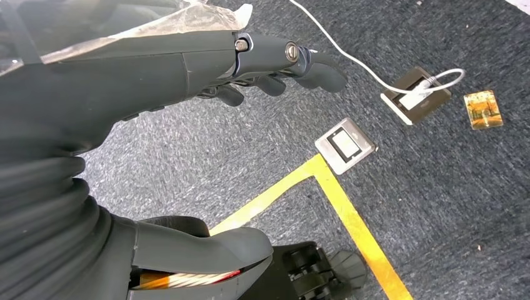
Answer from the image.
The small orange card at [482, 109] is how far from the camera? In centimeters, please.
61.2 cm
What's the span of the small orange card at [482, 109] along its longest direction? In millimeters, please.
90 mm
